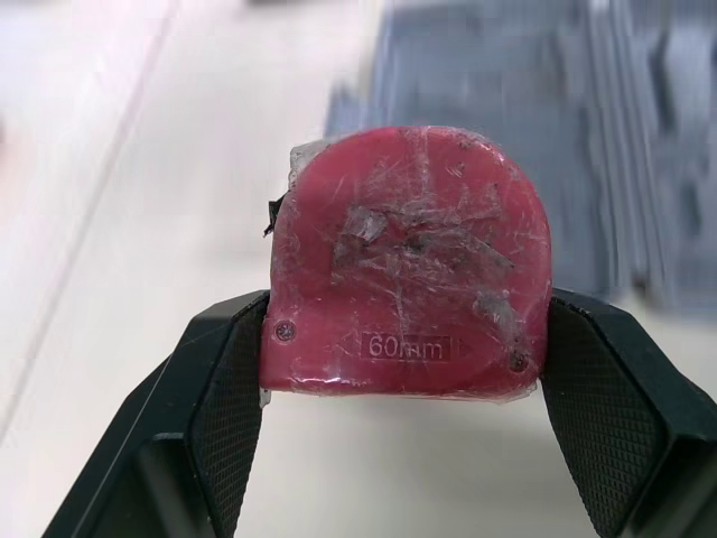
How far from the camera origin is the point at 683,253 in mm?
182

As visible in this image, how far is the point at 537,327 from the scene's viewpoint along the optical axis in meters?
0.085

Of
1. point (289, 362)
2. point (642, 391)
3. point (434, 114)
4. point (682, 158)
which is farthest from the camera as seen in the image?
point (434, 114)

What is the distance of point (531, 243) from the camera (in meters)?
0.087

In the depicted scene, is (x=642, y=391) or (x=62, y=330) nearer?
(x=642, y=391)

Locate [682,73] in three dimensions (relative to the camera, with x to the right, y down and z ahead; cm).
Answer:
(16.1, -9.7, 21.7)

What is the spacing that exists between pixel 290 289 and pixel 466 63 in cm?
23.0

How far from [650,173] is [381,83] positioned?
152mm

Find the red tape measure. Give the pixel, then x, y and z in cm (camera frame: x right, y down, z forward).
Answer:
[408,280], at (0.9, 0.2, 8.7)

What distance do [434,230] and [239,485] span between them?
0.195 ft

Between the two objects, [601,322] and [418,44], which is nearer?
[601,322]

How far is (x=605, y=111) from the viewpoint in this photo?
0.710 feet

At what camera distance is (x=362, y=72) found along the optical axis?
290mm

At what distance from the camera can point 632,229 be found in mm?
187

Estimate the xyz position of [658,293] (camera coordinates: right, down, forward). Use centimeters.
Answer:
(12.2, 1.0, 17.8)

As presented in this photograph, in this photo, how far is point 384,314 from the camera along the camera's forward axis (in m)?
0.086

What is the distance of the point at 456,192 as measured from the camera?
0.090m

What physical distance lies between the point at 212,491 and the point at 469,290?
56 millimetres
